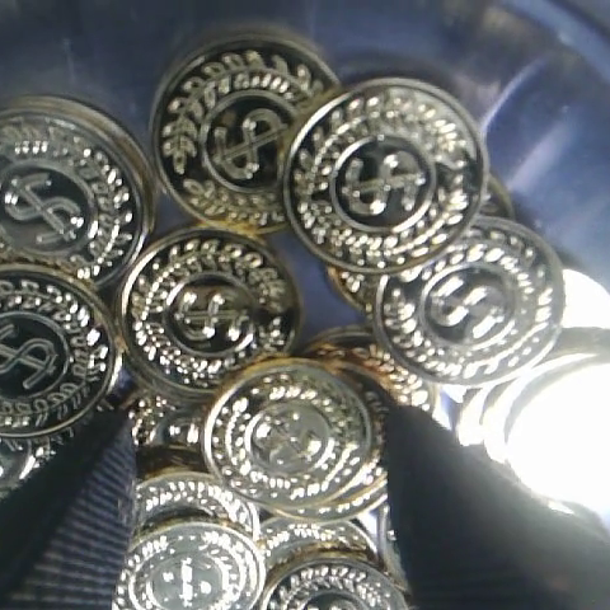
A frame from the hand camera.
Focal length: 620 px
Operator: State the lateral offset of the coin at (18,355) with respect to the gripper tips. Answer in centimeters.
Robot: 4.5 cm left
